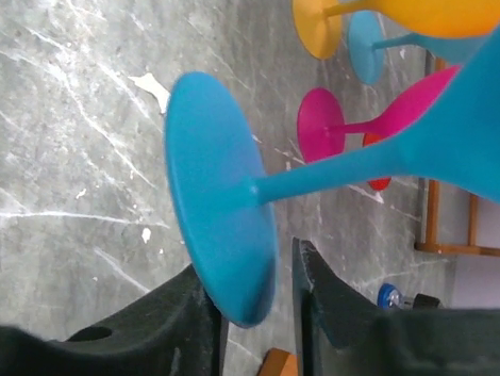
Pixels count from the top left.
Are my finger tips less than 8 cm off from the stem at pixel [370, 163]?

Yes

